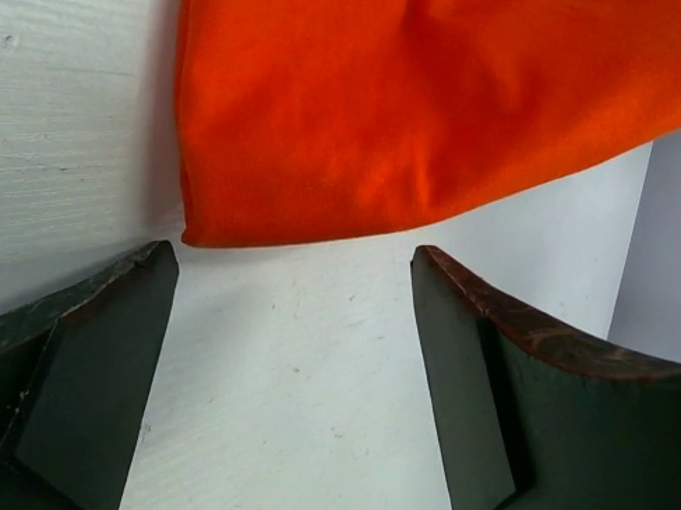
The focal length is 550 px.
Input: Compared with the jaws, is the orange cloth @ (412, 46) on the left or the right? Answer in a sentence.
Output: Relative to the gripper, the orange cloth @ (412, 46) is on the right.
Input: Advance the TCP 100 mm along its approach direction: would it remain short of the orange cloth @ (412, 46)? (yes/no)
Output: no
